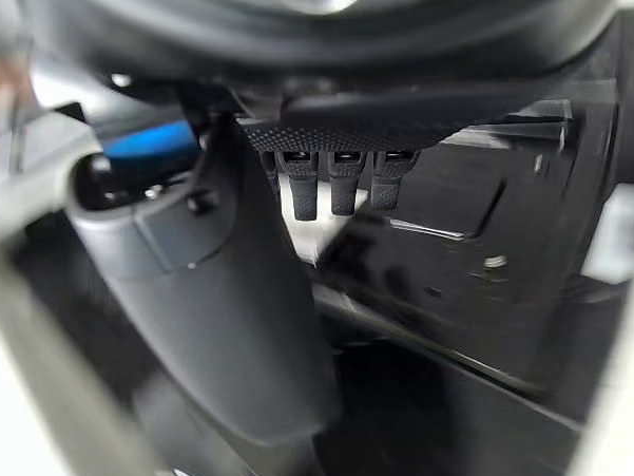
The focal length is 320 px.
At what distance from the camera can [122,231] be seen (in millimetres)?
47

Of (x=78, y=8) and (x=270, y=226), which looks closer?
(x=78, y=8)

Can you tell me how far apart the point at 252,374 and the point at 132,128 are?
5.2 cm

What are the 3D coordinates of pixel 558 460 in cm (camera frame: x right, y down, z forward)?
(10.0, 9.2, 12.5)

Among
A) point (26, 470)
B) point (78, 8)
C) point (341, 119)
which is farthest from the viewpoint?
point (26, 470)

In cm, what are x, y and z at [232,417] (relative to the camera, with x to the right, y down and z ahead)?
(-2.0, 4.2, 7.5)

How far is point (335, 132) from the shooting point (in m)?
0.069

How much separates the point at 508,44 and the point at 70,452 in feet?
0.735

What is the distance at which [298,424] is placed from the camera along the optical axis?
84 mm

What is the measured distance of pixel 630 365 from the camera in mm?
102

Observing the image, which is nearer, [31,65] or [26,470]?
[31,65]

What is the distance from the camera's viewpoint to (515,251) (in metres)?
0.179

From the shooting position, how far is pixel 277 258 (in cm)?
6.4

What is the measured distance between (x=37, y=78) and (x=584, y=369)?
0.201 meters

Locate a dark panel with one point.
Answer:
[460, 268]

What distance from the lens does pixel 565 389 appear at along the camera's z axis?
13.6cm

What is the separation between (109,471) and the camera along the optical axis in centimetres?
15.2

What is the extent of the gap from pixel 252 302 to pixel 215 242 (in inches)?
0.59
